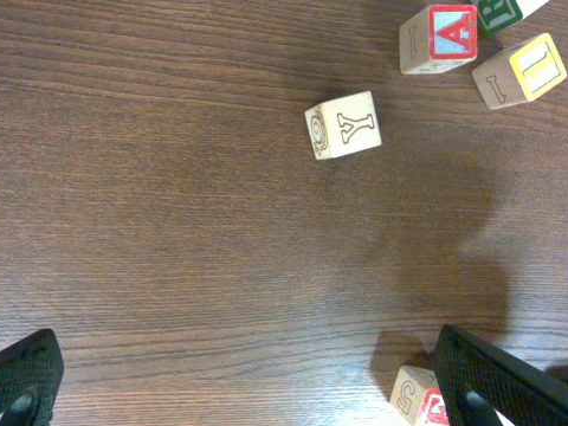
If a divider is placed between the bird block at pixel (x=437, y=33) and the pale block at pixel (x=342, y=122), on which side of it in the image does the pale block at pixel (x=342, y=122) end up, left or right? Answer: left
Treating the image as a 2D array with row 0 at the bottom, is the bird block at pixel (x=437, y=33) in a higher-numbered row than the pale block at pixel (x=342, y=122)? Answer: yes
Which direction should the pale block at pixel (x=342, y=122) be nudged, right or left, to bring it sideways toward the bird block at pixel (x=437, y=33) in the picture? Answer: right
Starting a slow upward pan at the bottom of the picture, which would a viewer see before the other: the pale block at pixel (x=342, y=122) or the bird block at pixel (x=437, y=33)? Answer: the pale block
